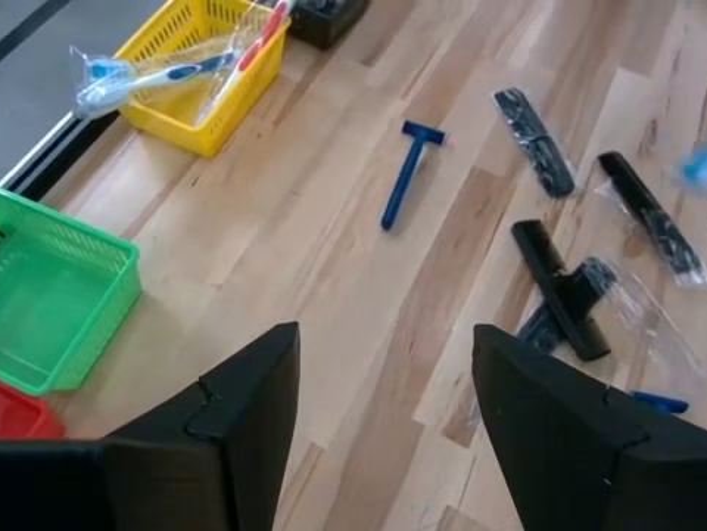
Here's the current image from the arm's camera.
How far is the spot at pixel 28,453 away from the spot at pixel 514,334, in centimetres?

37.1

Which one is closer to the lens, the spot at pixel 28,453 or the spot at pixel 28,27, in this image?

spot at pixel 28,453

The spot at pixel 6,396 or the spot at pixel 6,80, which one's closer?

spot at pixel 6,396

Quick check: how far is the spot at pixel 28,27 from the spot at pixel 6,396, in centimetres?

186.6

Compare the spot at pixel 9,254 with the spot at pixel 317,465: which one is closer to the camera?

spot at pixel 317,465

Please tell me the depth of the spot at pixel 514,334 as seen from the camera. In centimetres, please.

37.3

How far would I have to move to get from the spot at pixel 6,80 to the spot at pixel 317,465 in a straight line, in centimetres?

183.4

